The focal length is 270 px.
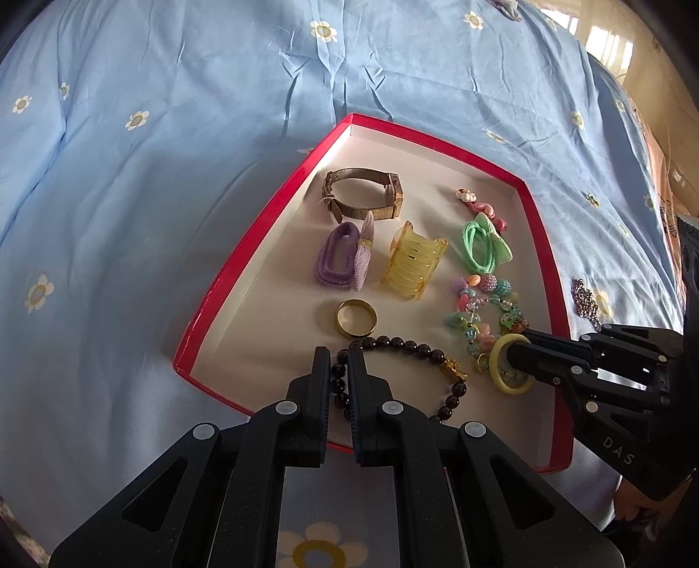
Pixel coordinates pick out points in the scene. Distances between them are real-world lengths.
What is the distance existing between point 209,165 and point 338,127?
131 millimetres

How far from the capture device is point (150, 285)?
0.475 feet

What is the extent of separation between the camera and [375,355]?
0.135 metres

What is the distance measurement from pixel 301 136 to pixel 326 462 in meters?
0.316

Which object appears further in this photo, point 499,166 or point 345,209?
point 499,166

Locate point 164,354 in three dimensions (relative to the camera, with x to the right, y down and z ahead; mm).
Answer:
(-93, 36, 121)

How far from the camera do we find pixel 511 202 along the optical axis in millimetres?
241

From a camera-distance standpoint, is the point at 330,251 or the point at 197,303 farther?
the point at 330,251

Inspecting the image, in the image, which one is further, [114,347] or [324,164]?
[324,164]

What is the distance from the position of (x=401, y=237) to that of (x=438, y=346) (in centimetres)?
6.5

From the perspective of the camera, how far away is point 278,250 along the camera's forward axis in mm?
164

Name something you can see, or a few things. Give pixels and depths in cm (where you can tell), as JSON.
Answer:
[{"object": "pink hair clip", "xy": [485, 208], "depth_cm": 20.8}, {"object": "mesh-band wristwatch", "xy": [363, 195]}, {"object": "gold ring", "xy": [356, 318]}, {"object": "shallow red-rimmed box", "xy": [245, 245], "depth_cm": 13.4}, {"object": "bow", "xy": [345, 256], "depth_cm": 15.6}, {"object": "dark beaded bracelet", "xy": [420, 350]}]

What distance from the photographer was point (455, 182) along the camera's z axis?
244 millimetres

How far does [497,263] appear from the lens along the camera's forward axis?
0.587ft

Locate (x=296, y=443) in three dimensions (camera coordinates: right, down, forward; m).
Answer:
(-0.012, 0.045, 0.068)

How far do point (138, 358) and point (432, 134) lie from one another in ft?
1.188

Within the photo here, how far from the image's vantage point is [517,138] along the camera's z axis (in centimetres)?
34.2

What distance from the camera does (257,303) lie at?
5.62 inches
